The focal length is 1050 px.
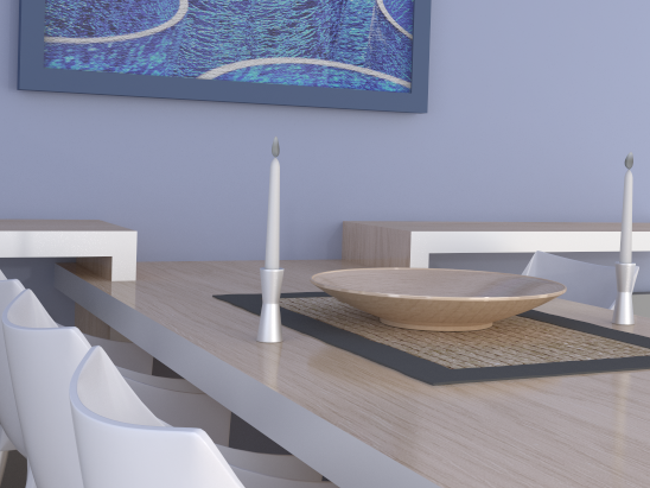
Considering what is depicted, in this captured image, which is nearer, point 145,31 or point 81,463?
point 81,463

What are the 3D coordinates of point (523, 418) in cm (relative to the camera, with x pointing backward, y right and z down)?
(-129, 24, 21)

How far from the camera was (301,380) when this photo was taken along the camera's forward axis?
1.49 m

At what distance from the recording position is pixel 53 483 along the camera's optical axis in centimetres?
155

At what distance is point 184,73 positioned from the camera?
3032mm

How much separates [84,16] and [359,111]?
91 centimetres

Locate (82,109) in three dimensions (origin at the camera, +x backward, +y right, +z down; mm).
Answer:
(-2996, -683, -379)

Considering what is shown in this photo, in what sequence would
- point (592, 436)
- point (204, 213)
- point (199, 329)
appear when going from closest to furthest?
point (592, 436), point (199, 329), point (204, 213)

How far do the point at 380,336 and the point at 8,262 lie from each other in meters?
1.46

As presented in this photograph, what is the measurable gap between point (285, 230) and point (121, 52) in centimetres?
74

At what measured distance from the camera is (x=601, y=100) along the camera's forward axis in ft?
12.2

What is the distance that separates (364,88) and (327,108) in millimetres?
133

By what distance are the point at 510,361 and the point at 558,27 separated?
2.23m

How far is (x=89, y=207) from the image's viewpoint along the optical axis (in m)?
3.03

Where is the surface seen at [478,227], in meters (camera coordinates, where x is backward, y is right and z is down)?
(-3.22, 0.47, -0.05)

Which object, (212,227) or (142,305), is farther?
(212,227)

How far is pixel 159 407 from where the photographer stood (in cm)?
195

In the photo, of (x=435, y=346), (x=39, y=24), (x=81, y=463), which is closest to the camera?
(x=81, y=463)

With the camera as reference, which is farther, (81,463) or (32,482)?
(32,482)

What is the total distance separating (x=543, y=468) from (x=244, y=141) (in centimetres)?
223

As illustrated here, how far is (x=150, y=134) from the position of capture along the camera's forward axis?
3077mm

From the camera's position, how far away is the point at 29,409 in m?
1.57

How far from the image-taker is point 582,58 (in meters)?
3.67
